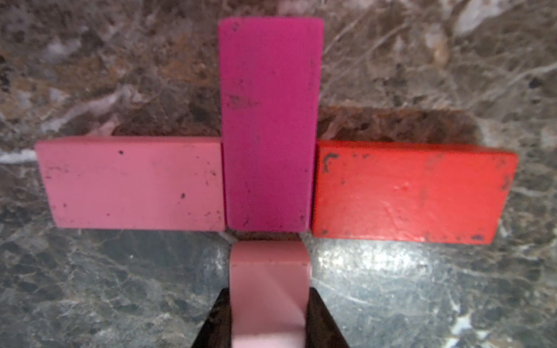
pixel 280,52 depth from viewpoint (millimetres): 61
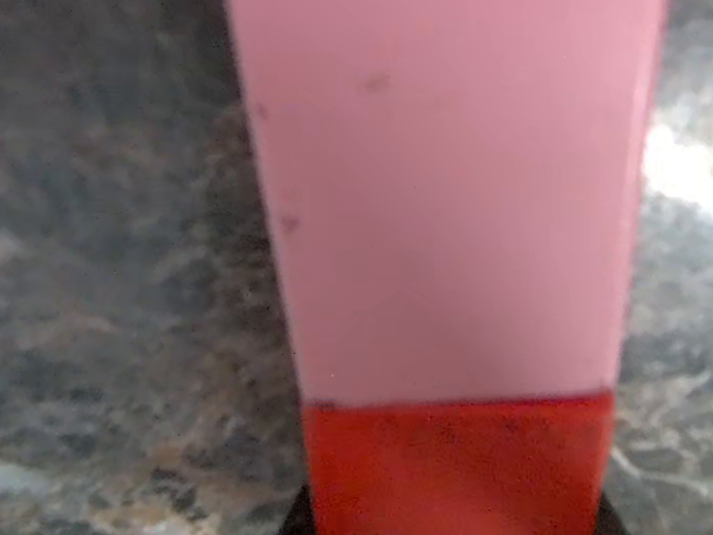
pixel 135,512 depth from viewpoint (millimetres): 107
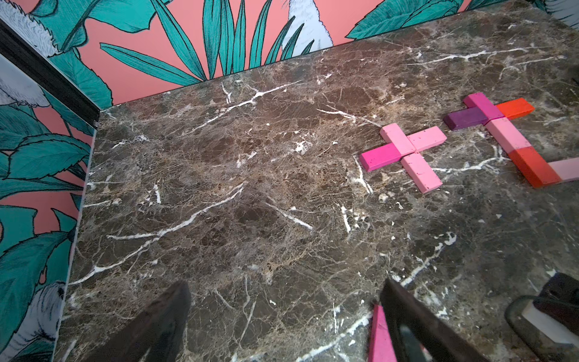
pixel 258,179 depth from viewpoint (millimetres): 353
